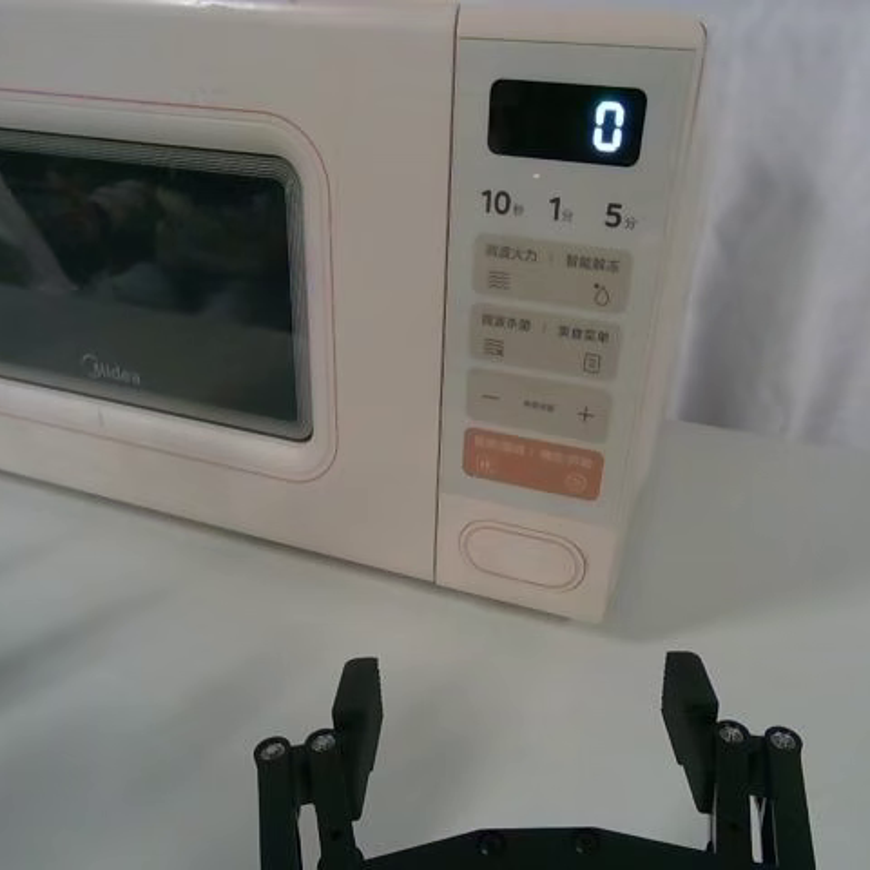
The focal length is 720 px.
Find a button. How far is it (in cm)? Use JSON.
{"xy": [502, 551], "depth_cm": 31.7}
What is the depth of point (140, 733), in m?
0.269
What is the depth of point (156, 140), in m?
0.282
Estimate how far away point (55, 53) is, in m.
0.275
